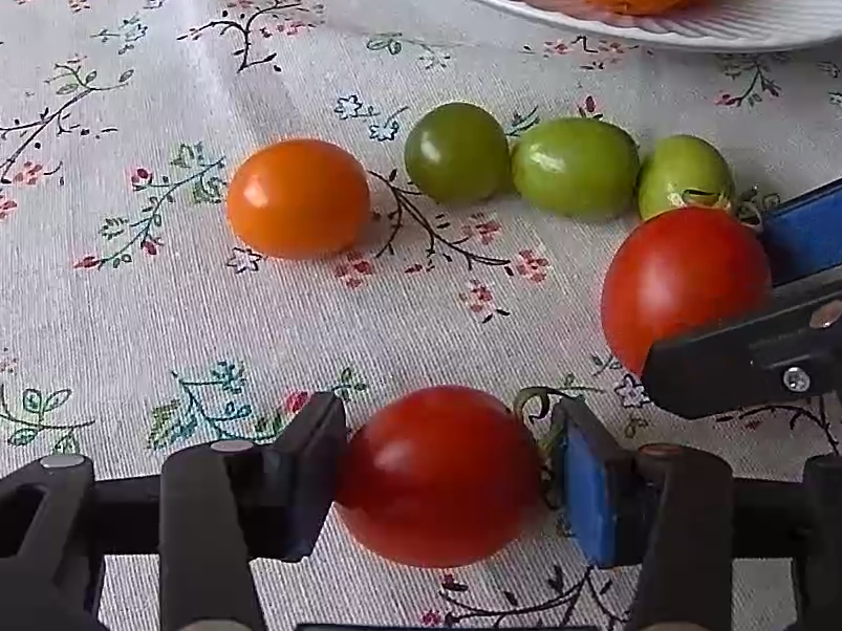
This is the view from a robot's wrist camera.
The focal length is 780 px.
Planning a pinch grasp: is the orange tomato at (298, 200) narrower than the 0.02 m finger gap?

no

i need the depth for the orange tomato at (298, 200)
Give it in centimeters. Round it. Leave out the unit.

18

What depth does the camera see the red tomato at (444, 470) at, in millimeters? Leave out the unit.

131

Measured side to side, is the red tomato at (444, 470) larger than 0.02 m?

yes

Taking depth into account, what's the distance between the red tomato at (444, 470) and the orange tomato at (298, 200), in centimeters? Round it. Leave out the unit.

8

